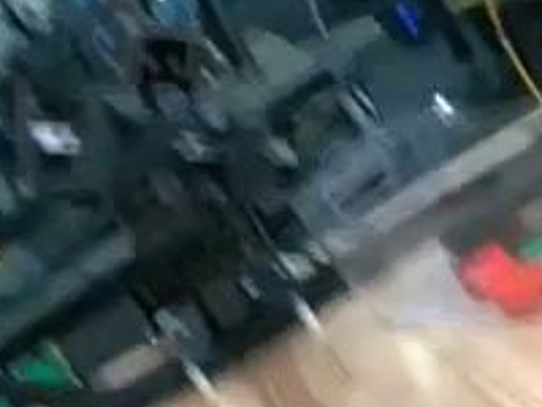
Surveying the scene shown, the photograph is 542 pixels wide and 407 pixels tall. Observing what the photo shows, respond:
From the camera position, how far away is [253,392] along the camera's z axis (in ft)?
2.249

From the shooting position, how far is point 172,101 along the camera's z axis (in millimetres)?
601

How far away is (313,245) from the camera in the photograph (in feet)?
2.732

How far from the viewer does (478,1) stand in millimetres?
3261

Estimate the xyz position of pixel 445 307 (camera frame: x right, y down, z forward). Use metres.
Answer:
(0.127, 0.077, 0.639)

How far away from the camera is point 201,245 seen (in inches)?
29.36

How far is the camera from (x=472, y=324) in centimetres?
59.2

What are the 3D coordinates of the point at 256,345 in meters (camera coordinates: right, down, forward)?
(-0.013, 0.124, 0.759)

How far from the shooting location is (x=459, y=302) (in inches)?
24.97

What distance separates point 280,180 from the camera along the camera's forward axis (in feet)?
2.020

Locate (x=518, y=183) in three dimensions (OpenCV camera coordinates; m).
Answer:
(0.194, -0.014, 0.703)

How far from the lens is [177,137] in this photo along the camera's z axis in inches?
22.19
